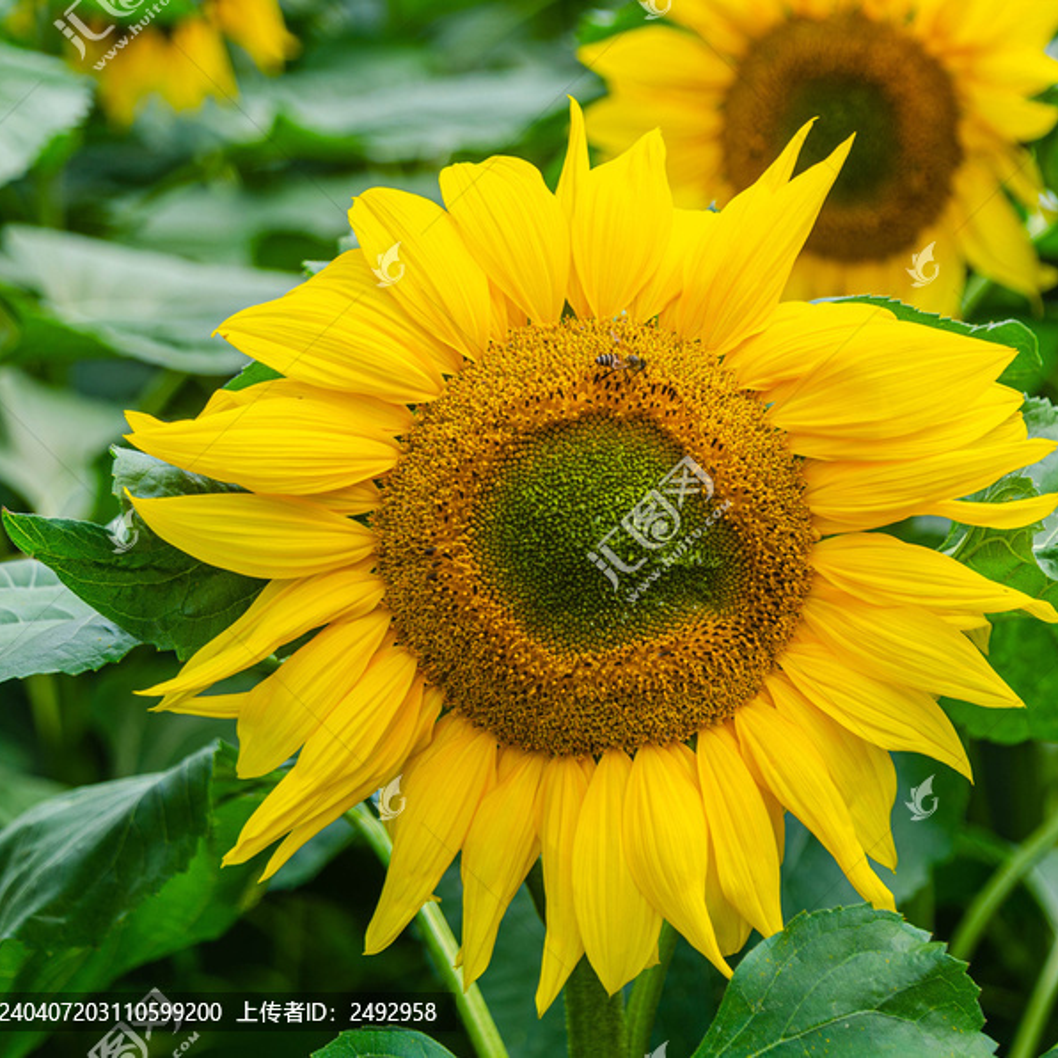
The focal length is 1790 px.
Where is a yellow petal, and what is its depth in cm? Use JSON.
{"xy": [272, 444], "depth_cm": 47.2}
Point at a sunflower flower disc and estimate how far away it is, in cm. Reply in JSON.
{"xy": [597, 549], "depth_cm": 49.5}
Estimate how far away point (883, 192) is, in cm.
73.3
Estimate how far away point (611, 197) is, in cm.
48.9
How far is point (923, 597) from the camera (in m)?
0.470
